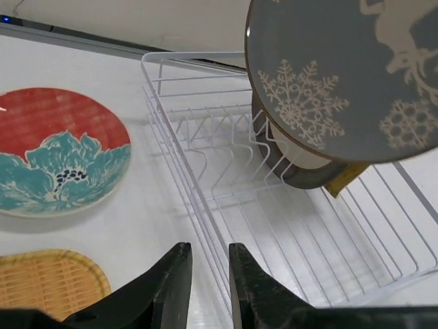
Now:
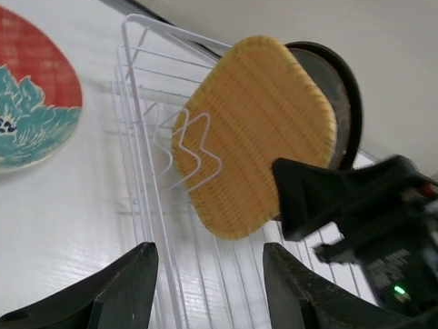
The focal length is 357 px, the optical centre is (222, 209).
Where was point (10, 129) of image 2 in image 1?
[83, 176]
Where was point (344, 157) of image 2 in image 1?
moved
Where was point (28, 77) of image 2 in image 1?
[85, 134]
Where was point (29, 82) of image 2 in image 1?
[87, 137]
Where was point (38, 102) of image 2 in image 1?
[97, 150]
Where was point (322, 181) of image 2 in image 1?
moved
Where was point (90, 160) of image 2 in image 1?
[147, 182]
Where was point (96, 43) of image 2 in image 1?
[127, 89]
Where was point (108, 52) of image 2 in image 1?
[138, 93]
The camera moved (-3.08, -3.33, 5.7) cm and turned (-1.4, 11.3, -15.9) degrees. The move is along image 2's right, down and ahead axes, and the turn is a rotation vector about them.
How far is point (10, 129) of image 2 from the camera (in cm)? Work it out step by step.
In image 1: (83, 176)
Lens distortion: small
Without the rotation = (83, 176) rotated by (1.4, -11.3, 15.9) degrees = (12, 112)
Parallax in y = 112 - 129 = -17 px
Pixels from centre = 112 - 209 = -97 px
Depth = (focal length * move down - pixels from centre * move ahead) / parallax = (357 * (-3.33) - (-97) * 5.7) / (-17) = (-1188.81 - (-552.9)) / (-17) = -635.91 / (-17) = 37.4 cm
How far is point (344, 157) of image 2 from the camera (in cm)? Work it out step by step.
In image 1: it moved, so can't triangulate
Depth: about 37.3 cm
